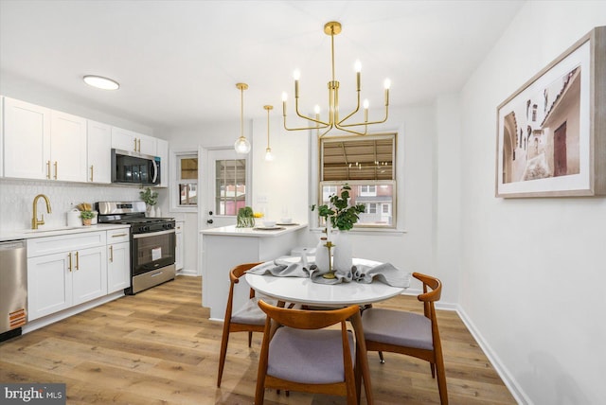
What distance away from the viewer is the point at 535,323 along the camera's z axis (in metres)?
1.67

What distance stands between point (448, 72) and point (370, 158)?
1496 millimetres

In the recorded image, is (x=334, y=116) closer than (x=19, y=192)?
Yes

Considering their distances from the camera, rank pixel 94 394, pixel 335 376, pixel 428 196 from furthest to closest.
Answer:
pixel 428 196 > pixel 94 394 > pixel 335 376

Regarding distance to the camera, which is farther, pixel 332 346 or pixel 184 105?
pixel 184 105

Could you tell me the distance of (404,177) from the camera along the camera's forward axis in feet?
12.9

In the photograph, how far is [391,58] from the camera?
2580 mm

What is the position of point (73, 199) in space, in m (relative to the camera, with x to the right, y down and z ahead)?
(-2.94, -0.04, 3.80)

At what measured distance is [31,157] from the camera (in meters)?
3.01

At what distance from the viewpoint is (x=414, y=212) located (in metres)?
3.90

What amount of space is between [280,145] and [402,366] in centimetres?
312

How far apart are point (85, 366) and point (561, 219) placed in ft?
10.4

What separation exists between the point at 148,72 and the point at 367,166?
9.25ft

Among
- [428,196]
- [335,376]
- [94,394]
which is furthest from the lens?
[428,196]

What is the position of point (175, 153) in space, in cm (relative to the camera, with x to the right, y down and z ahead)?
(-217, -83, 505)

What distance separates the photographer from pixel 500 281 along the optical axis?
7.16 ft

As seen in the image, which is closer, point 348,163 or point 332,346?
point 332,346

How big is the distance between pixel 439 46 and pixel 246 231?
2420mm

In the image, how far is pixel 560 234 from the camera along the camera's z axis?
4.81ft

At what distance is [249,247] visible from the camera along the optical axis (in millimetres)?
2988

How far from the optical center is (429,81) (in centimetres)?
310

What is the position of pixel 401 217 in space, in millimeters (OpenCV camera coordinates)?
(1306, 196, 3947)

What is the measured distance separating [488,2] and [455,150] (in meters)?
1.77
